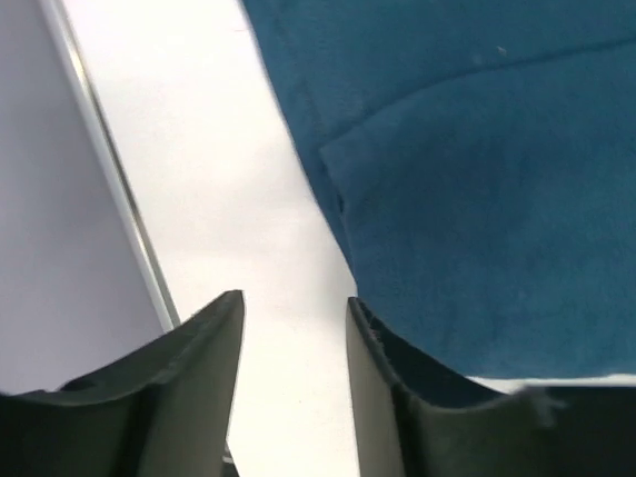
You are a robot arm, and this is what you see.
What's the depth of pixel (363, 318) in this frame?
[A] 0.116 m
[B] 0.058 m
A
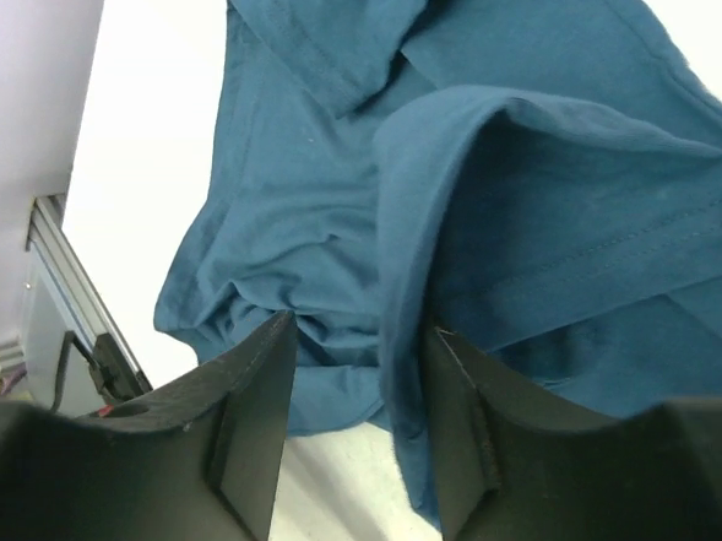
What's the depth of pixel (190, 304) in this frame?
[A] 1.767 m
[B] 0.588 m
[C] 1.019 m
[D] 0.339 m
D
